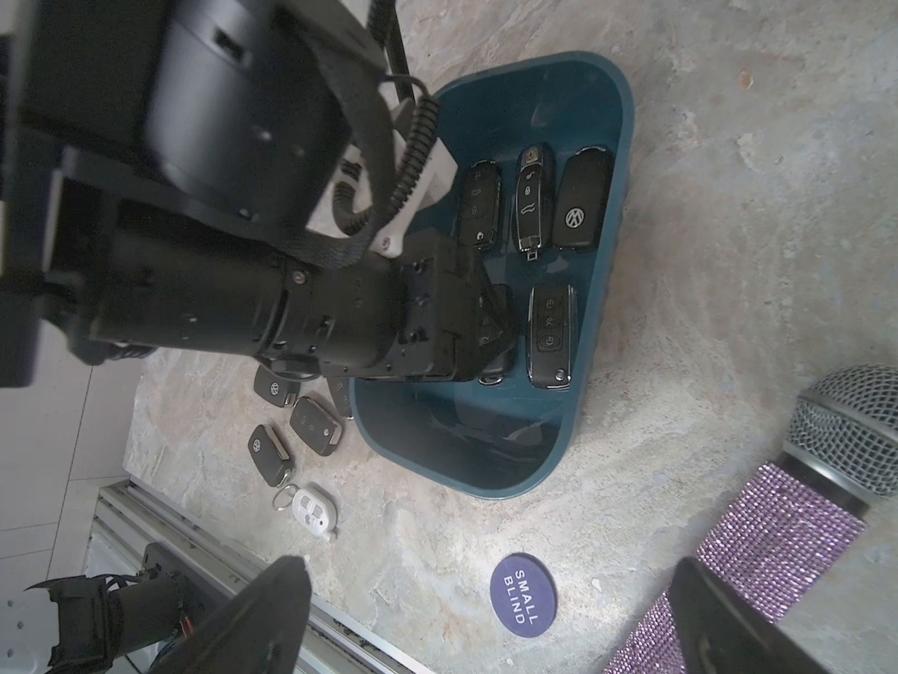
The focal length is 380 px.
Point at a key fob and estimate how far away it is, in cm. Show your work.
Position in the image: (589, 169)
Opposite edges: (572, 248), (592, 147)
Size in the image = √((592 - 572)² + (248 - 147)²) = 103 px
Physical size ≈ 6.7 cm
Depth = focal length × physical size / size in the image = 380 × 6.7 / 103 = 24.7 cm
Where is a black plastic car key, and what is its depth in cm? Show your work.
Position in the image: (532, 218)
Opposite edges: (531, 260), (537, 144)
Size in the image = √((537 - 531)² + (260 - 144)²) = 116 px
Physical size ≈ 8.1 cm
Depth = focal length × physical size / size in the image = 380 × 8.1 / 116 = 26.5 cm
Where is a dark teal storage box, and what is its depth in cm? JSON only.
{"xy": [484, 438], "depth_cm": 28.6}
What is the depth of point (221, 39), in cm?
10.3
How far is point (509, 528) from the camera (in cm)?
27.3
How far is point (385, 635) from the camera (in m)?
0.315
